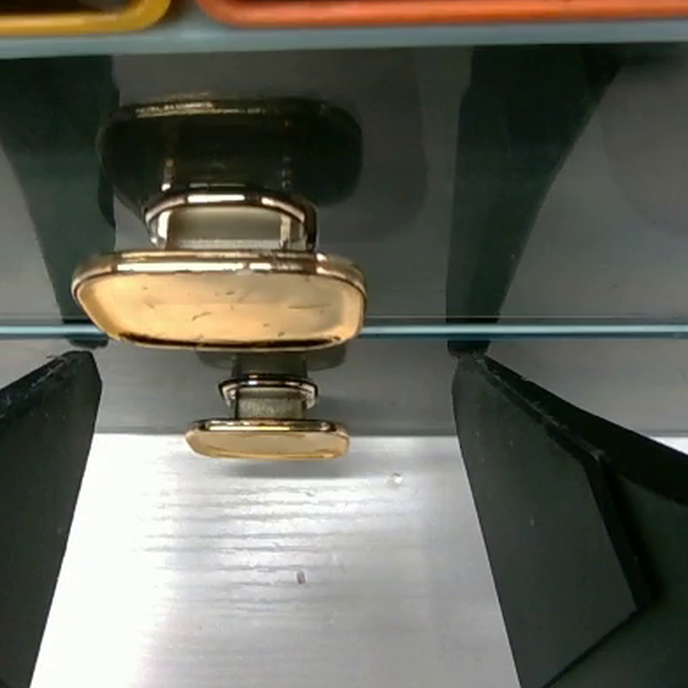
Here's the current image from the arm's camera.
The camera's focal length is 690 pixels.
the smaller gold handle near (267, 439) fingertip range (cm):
2.9
